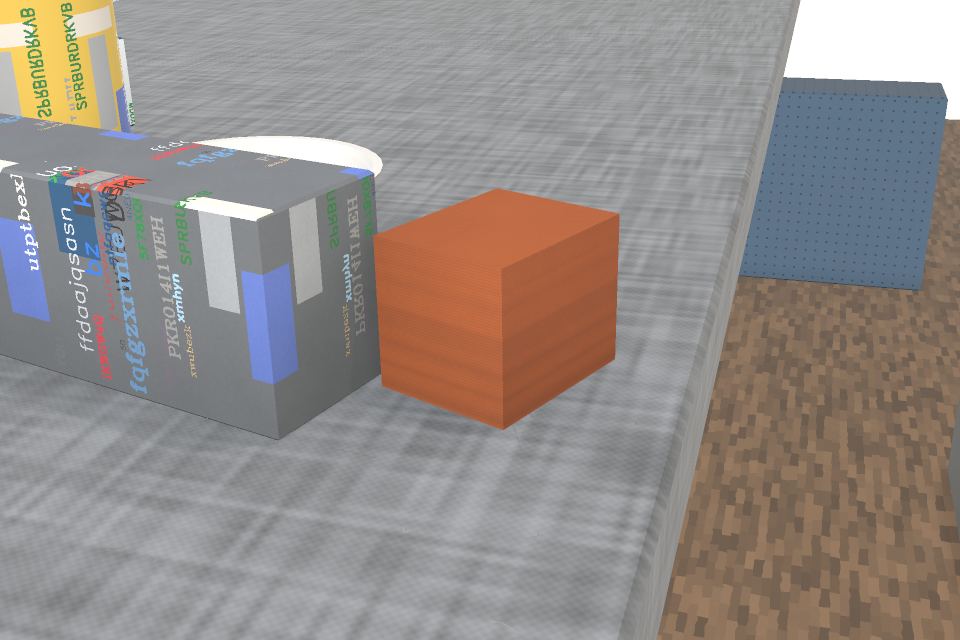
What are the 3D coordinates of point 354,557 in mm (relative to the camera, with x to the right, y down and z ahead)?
(-21, 40, 194)

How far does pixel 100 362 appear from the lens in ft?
0.827

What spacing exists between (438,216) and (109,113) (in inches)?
6.77

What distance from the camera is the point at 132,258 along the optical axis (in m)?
0.234

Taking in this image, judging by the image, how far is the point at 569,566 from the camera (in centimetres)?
19.0

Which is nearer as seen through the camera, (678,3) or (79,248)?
(79,248)

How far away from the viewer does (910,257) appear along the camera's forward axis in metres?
2.749

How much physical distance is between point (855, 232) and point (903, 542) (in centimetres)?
113.9

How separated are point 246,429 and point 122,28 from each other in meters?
0.584

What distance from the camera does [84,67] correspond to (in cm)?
35.9

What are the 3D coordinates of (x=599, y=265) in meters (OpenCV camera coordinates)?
(0.026, -0.012, 0.249)

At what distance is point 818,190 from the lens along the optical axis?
2749 mm

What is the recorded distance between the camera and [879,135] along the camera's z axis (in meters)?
2.661

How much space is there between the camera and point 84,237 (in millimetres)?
240

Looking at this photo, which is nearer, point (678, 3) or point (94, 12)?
point (94, 12)

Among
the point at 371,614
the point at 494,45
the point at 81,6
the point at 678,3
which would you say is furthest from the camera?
the point at 678,3

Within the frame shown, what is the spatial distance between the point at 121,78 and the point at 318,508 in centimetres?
23.0
